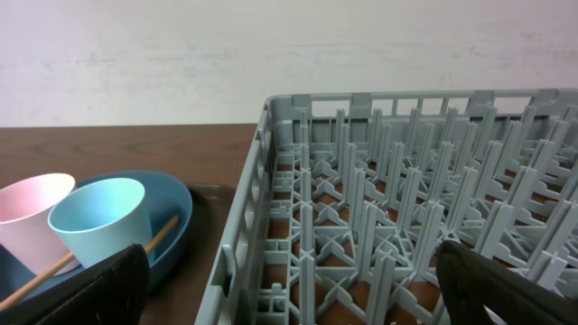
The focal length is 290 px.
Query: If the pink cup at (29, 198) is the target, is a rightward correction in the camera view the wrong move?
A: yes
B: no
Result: A: yes
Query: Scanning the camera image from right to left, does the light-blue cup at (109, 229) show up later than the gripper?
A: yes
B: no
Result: A: yes
